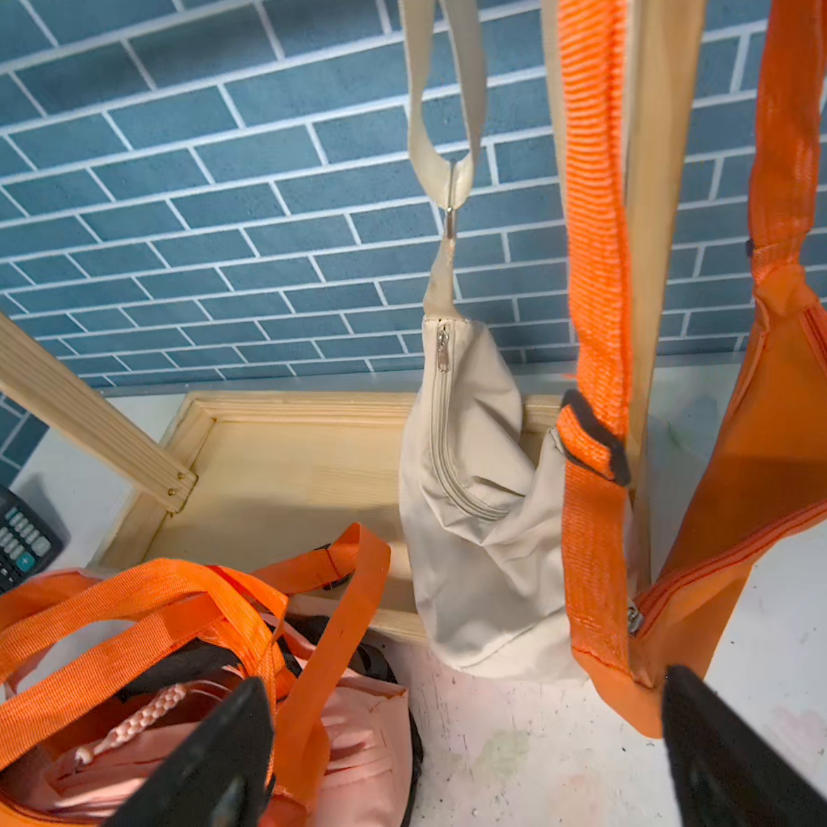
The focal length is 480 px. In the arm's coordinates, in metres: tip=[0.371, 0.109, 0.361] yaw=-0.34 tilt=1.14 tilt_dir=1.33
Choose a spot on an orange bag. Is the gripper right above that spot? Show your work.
Orange bag: pixel (796, 450)
Where the gripper would land: (557, 785)
Offset right in the image ≈ 0.177 m
Offset up in the image ≈ 0.154 m
Image right, in the arm's axes = (cos(yaw), sin(yaw)) = (cos(-0.34), sin(-0.34)) = (0.943, -0.333)
Image up, in the arm's axes = (-sin(yaw), cos(yaw)) = (0.333, 0.943)
Move = offset right × image right + offset up × image up = 0.177 × (0.943, -0.333) + 0.154 × (0.333, 0.943) = (0.218, 0.086) m
New position = tip + move = (0.371, 0.109) + (0.218, 0.086) = (0.589, 0.195) m
Length of the move = √(0.218² + 0.086²) = 0.234 m
Lined up (within 0.02 m)? 0.234 ≥ 0.02, so no
